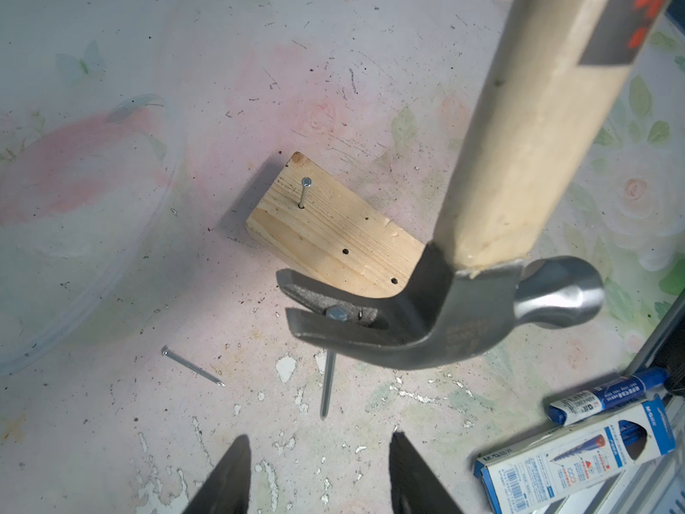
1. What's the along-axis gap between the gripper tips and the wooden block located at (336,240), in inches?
6.7
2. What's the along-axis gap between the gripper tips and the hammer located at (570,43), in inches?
1.1
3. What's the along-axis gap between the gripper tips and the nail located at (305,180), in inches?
7.3
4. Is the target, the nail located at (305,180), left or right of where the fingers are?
left
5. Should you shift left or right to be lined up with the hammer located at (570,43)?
right
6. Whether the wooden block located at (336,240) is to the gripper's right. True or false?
true
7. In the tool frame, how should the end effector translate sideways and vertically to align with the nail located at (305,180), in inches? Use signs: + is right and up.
[-0.5, 1.8]
